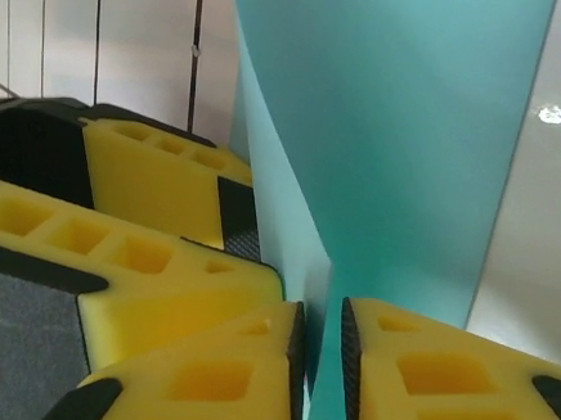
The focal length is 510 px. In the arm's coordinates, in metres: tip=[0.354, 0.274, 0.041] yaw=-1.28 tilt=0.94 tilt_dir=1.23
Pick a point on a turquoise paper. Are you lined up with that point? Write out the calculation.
Turquoise paper: at (393, 44)
Spot straight below the gripper: (324, 326)
Offset right in the image: about -0.003 m
Offset up in the image: about 0.056 m
Image right, in the arm's axes = (cos(yaw), sin(yaw)) = (cos(-1.28), sin(-1.28)) = (0.287, -0.958)
Image up, in the arm's axes = (-sin(yaw), cos(yaw)) = (0.958, 0.287)
Move = offset right * image right + offset up * image up = -0.003 * (0.287, -0.958) + 0.056 * (0.958, 0.287) = (0.053, 0.019) m
Target = tip + move = (0.354, 0.274) + (0.053, 0.019) = (0.407, 0.293) m
Distance to move = sqrt(0.053^2 + 0.019^2) = 0.056 m
Lined up (within 0.02 m)? 0.056 >= 0.02, so no
